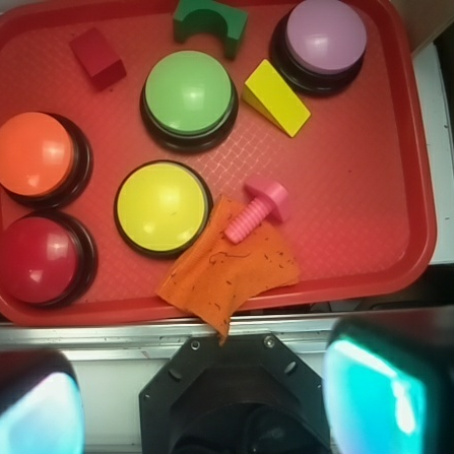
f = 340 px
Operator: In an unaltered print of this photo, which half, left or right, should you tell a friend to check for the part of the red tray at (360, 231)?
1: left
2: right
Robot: 2
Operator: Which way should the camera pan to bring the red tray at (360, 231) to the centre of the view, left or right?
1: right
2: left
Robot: 1
